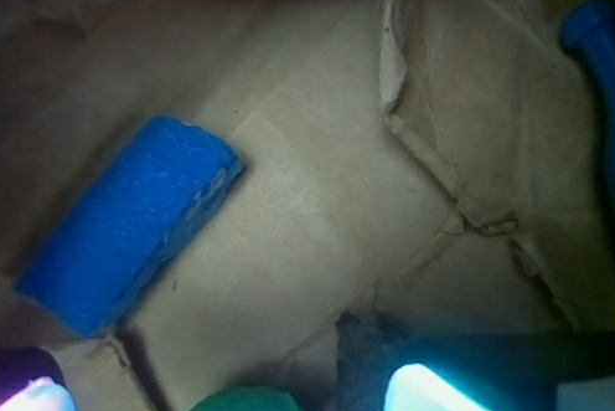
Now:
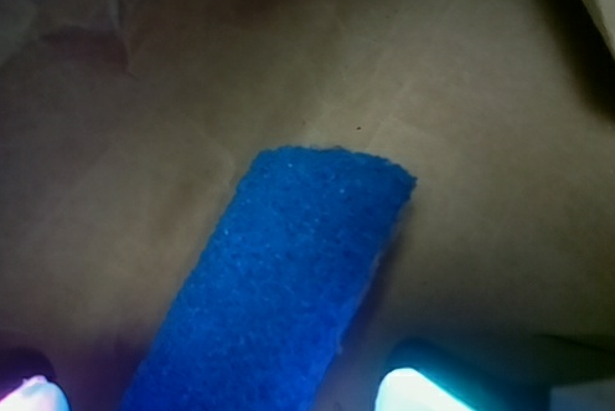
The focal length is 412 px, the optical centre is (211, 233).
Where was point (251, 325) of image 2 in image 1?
[121, 216]
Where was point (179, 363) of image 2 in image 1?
[79, 228]
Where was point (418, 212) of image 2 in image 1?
[253, 177]
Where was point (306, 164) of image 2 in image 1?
[176, 131]
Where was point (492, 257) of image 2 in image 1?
[286, 215]
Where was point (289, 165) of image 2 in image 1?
[166, 129]
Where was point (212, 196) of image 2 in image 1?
[132, 134]
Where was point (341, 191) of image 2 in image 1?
[189, 152]
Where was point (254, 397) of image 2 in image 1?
[113, 255]
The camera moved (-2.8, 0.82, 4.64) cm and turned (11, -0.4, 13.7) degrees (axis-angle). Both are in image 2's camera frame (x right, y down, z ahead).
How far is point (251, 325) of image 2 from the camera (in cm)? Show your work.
Match in image 1: (121, 216)
Lens distortion: small
With the camera's turn undone = (121, 216) rotated by (-11, 0.4, -13.7) degrees = (131, 317)
Parallax in x = 131 − 251 = -120 px
Pixels from centre = 131 − 211 = -80 px
Depth = (focal length × move right − pixels from centre × move ahead) ÷ parallax = (412 × (-2.8) − (-80) × 4.64) ÷ (-120) = (-1153.6 − (-371.2)) ÷ (-120) = -782.4 ÷ (-120) = 6.5 cm
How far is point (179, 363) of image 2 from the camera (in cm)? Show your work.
Match in image 1: (79, 228)
Lens distortion: small
With the camera's turn undone = (79, 228) rotated by (-11, 0.4, -13.7) degrees = (91, 339)
Parallax in x = 91 − 179 = -88 px
Pixels from centre = 91 − 211 = -120 px
Depth = (focal length × move right − pixels from centre × move ahead) ÷ parallax = (412 × (-2.8) − (-120) × 4.64) ÷ (-88) = (-1153.6 − (-556.8)) ÷ (-88) = -596.8 ÷ (-88) = 6.8 cm
